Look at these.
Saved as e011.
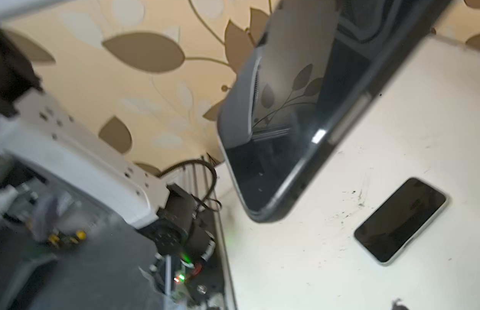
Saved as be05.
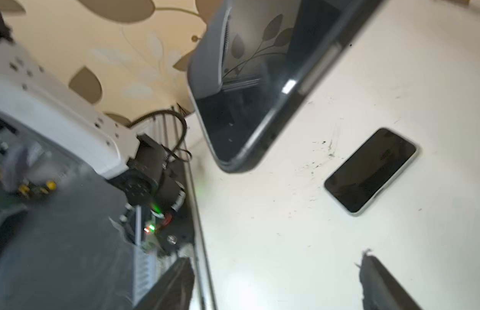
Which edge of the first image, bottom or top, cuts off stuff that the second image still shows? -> bottom
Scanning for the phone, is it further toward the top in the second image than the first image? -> yes
